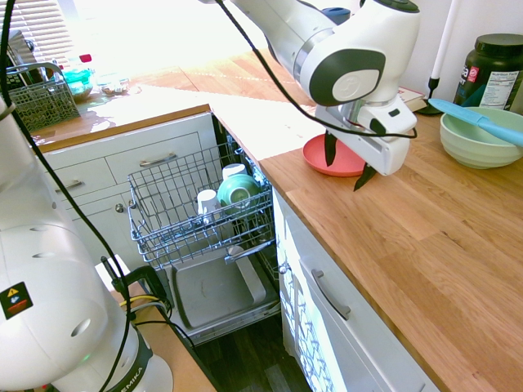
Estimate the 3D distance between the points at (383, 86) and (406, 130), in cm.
7.8
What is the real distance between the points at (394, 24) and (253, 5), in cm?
18.3
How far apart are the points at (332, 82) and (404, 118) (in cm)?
15.8
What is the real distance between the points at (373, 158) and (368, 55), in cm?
20.0
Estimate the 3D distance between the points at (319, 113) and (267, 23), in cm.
22.8
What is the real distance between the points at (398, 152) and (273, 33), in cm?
27.1
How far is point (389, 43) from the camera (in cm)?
42.0
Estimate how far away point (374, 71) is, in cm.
42.2
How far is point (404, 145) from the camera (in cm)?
51.7
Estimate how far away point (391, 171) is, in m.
0.544
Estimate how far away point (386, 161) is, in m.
0.534
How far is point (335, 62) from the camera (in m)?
0.402
